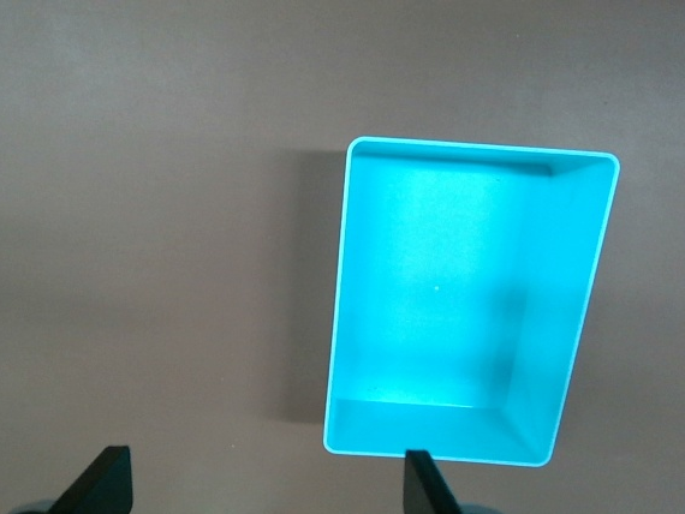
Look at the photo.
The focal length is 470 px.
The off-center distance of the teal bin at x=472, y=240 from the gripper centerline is 0.206 metres right.
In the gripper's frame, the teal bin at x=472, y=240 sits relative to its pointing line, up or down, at 0.073 metres up.
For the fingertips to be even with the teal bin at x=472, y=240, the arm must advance 0.371 metres.
